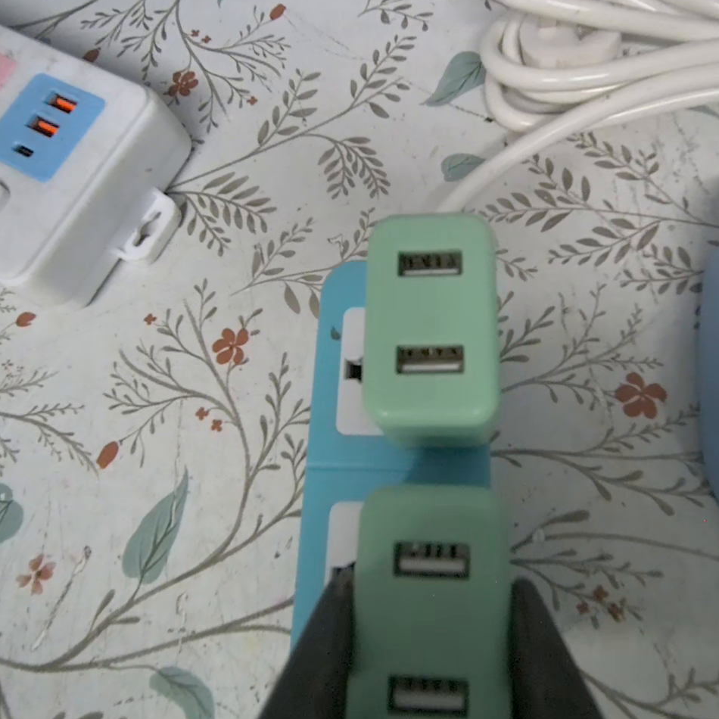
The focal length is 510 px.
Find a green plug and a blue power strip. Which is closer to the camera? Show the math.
Green plug: at (426, 717), depth: about 7.7 cm
Blue power strip: at (356, 465), depth: about 13.3 cm
Comparison: 7.7 < 13.3
Closer to the camera: green plug
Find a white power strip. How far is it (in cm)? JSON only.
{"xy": [7, 150], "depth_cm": 17.4}
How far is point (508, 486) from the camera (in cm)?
15.8
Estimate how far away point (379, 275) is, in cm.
9.9
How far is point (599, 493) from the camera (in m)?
0.15
